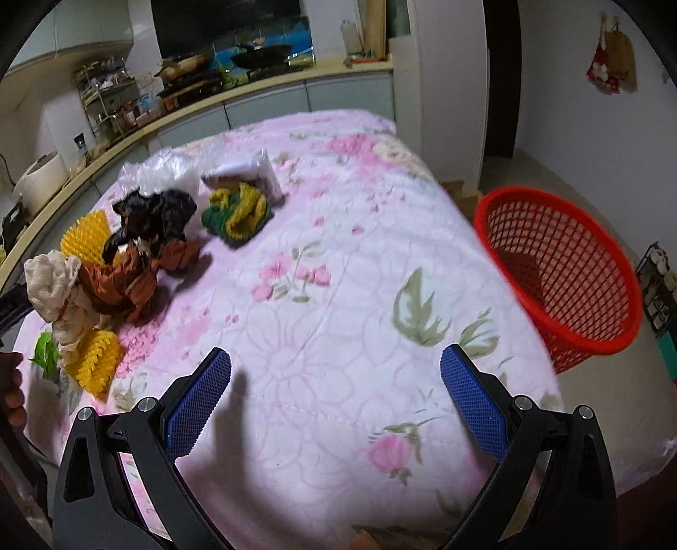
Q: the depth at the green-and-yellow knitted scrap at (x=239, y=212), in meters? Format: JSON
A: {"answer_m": 0.182}
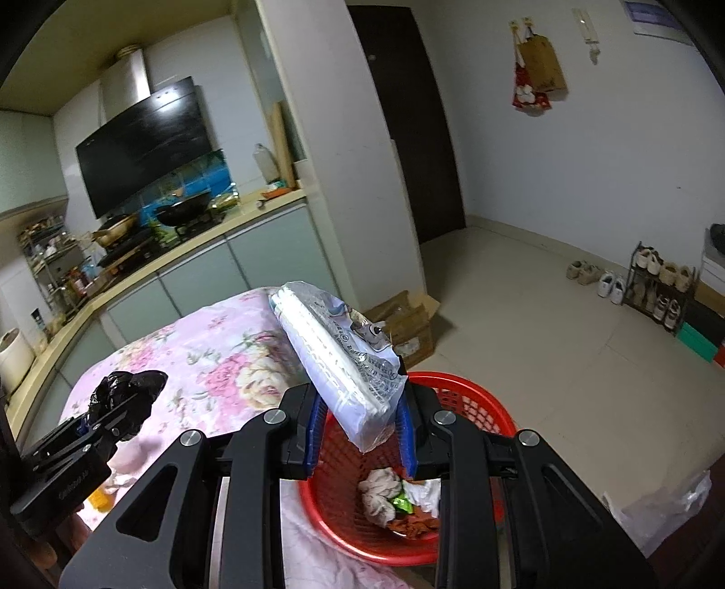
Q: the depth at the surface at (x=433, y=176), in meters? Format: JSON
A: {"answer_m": 2.002}
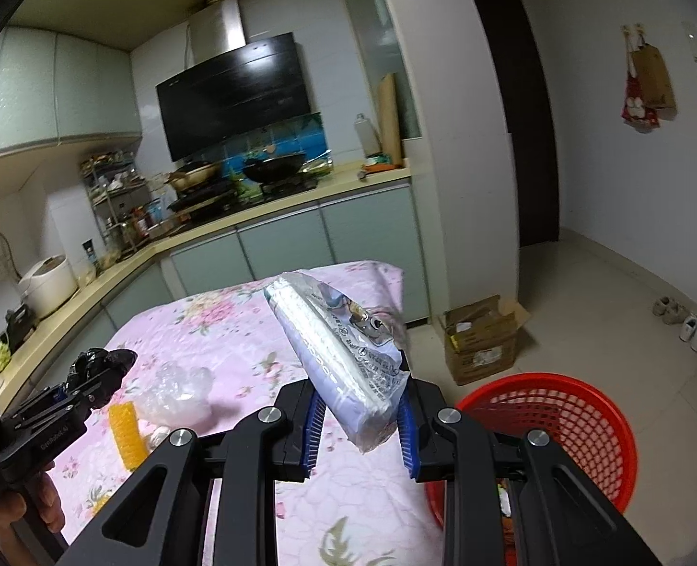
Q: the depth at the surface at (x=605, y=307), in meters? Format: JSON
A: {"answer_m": 1.121}
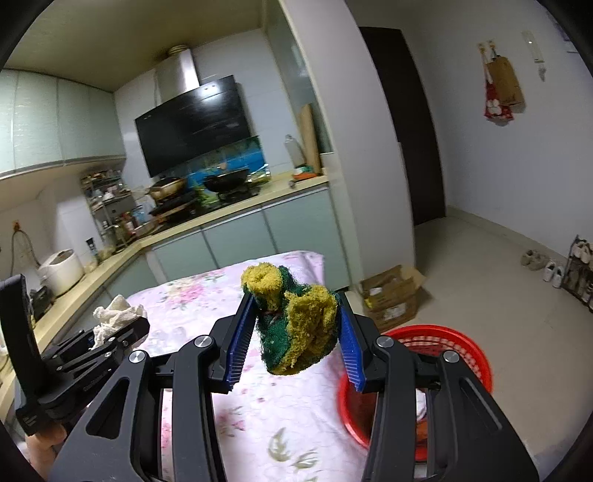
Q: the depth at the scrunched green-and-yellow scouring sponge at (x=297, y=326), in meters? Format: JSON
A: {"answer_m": 0.098}
